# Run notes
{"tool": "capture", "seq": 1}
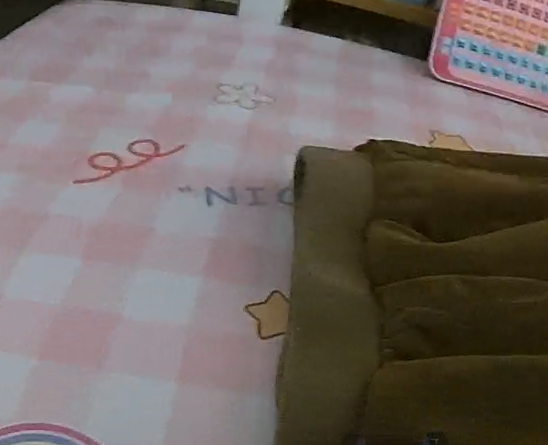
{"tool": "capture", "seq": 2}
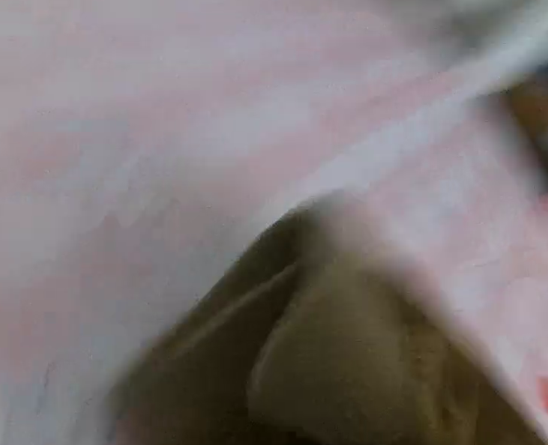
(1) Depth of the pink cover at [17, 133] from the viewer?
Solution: approx. 23.6 centimeters
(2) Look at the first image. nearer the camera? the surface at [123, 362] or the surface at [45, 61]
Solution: the surface at [123, 362]
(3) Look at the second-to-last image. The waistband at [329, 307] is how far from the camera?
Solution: approx. 19.8 centimeters
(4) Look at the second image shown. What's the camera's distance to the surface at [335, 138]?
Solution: approx. 39.7 centimeters
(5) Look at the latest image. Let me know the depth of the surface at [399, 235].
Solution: approx. 37.2 centimeters
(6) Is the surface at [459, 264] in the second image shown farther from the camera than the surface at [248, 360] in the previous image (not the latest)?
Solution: yes
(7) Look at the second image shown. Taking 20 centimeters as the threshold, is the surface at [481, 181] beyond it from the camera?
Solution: yes
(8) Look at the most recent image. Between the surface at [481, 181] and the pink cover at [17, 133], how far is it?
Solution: approx. 43.0 centimeters
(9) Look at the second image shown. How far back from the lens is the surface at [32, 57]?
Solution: approx. 26.8 centimeters
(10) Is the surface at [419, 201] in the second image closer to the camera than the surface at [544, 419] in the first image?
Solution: no
